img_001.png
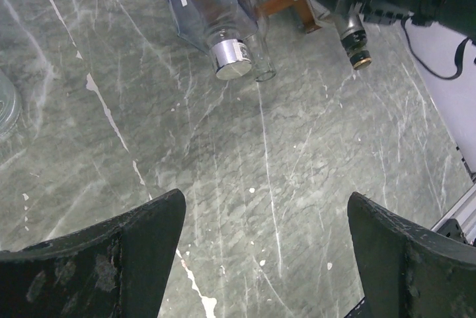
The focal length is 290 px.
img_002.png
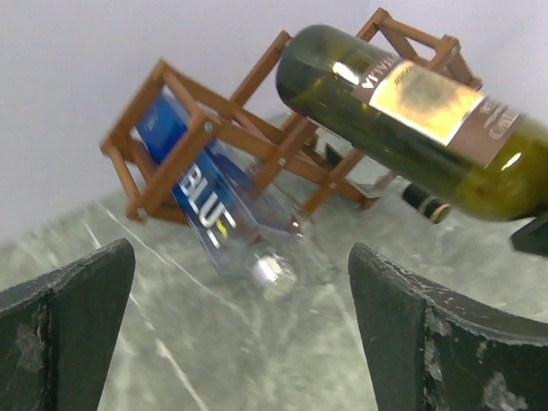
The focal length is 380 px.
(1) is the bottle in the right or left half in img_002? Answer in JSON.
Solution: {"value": "right"}
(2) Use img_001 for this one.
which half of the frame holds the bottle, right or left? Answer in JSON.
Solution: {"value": "left"}
